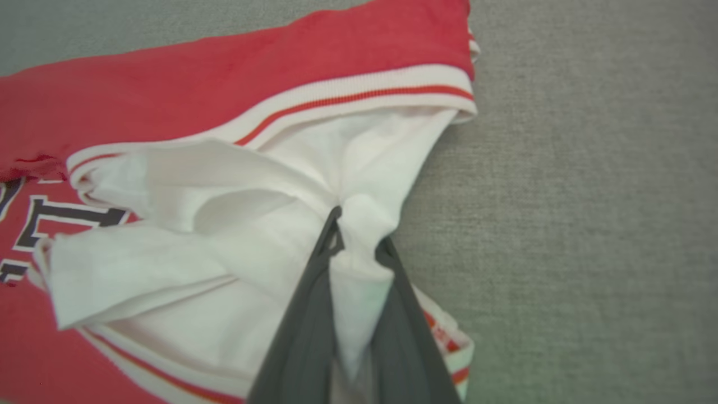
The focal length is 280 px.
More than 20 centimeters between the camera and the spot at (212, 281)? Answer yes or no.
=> No
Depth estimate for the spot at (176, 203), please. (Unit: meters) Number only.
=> 0.087
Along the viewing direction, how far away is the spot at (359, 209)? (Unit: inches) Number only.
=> 3.2
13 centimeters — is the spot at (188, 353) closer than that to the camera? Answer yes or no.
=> Yes
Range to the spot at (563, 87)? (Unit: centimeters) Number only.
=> 11.2
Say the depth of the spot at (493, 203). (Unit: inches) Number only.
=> 3.8
